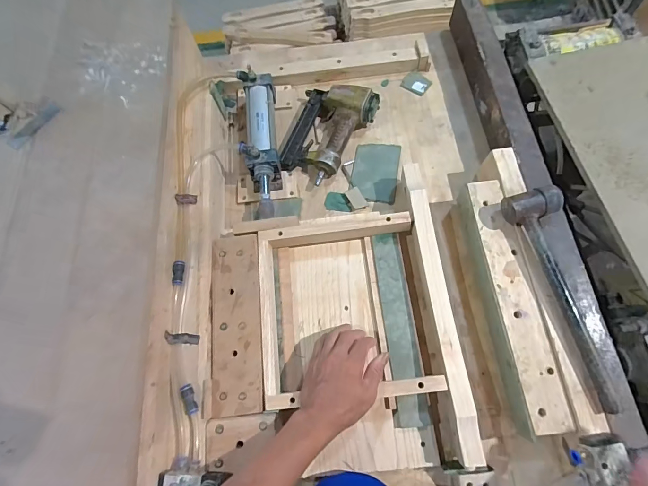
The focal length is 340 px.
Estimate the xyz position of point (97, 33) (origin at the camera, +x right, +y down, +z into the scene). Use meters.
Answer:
(-0.429, -0.396, 0.642)

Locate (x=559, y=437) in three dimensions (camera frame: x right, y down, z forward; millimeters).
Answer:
(359, 296, 515)

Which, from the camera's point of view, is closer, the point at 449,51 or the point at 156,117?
the point at 156,117

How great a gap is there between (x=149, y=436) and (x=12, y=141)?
53.5cm

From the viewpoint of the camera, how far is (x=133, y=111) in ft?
1.926

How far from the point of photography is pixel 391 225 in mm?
597

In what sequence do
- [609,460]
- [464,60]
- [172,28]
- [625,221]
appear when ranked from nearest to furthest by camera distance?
1. [609,460]
2. [625,221]
3. [172,28]
4. [464,60]

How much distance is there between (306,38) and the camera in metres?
1.511

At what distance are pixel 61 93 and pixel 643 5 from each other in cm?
210.2

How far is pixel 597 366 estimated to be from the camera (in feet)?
1.534

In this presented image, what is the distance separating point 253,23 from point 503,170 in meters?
1.503

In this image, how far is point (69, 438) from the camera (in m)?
0.431

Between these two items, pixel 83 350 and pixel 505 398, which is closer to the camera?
pixel 83 350

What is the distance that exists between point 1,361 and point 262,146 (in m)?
0.522

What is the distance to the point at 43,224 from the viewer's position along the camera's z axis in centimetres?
53.7

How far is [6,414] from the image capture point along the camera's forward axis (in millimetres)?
447

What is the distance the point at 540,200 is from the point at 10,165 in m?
0.863

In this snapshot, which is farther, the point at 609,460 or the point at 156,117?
the point at 156,117

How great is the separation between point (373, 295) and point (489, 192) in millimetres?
273

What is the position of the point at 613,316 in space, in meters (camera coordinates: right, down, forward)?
(0.460, 0.117, 0.539)

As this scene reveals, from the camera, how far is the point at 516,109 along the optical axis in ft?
2.108

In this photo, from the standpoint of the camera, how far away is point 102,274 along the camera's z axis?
50.1 cm

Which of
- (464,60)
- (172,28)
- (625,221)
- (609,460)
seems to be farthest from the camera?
(464,60)
